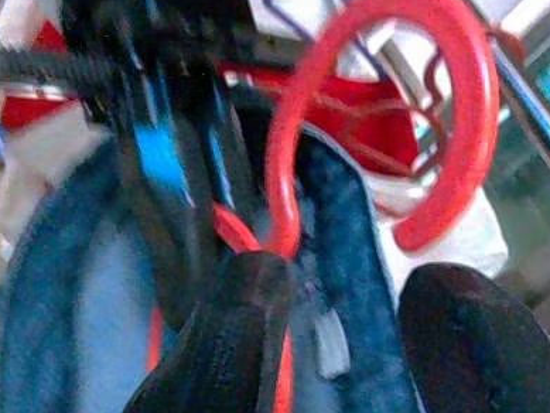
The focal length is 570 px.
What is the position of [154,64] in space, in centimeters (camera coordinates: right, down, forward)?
(-3.2, -3.8, 15.4)

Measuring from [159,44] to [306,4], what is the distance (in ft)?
1.362

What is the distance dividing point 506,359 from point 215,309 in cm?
3.7

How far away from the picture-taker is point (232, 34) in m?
0.165

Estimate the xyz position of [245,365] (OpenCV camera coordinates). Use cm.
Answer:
(-0.4, 1.9, 6.7)

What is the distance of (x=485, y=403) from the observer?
0.063m

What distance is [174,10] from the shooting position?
153 millimetres

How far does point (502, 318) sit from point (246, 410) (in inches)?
1.37

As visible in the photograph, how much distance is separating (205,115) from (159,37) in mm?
24

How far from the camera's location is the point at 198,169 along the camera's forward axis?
0.154 metres

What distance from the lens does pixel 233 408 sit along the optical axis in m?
0.062

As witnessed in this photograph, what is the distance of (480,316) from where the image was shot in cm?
7.3

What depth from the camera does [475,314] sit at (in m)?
0.073

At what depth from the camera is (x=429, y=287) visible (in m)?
0.084

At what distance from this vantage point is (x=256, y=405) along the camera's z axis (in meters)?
0.064

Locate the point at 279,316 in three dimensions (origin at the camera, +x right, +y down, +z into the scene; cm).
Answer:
(0.1, 1.6, 8.5)
